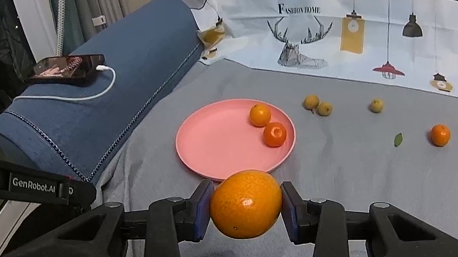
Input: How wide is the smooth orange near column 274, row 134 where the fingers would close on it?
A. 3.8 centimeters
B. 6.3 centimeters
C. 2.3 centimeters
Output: A
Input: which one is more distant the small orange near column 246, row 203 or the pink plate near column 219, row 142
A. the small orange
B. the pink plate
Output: B
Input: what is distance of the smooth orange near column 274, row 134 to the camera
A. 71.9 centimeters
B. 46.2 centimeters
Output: B
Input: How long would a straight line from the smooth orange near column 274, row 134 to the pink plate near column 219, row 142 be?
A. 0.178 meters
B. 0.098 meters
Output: B
